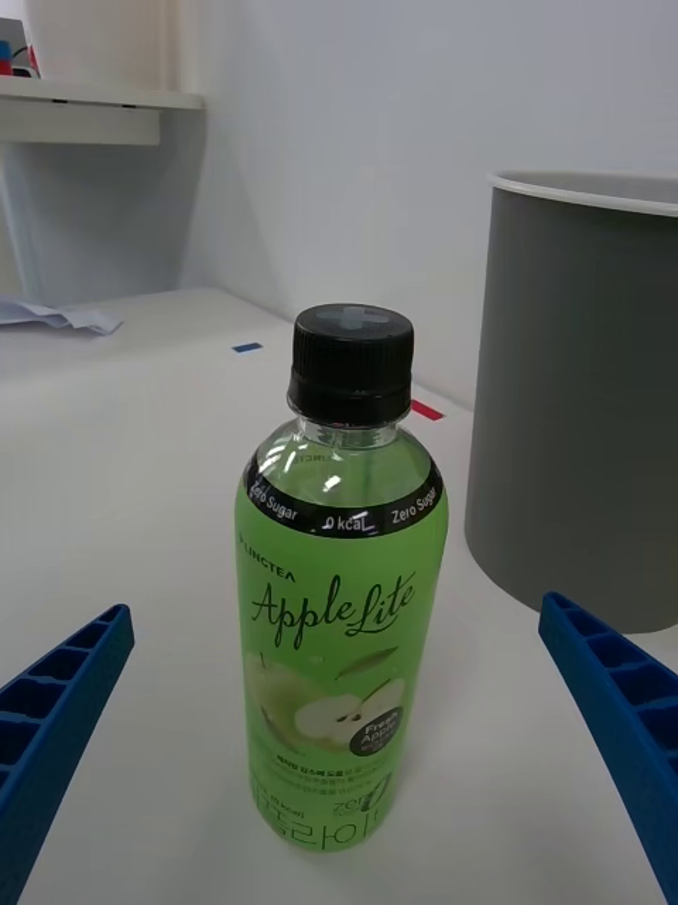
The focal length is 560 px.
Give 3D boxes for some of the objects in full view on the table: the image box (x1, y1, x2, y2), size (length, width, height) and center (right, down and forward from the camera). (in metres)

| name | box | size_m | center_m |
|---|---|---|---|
| green plastic bottle | [236, 305, 448, 851] | [0.054, 0.037, 0.207] | [-0.002, 0.063, 0.178] |

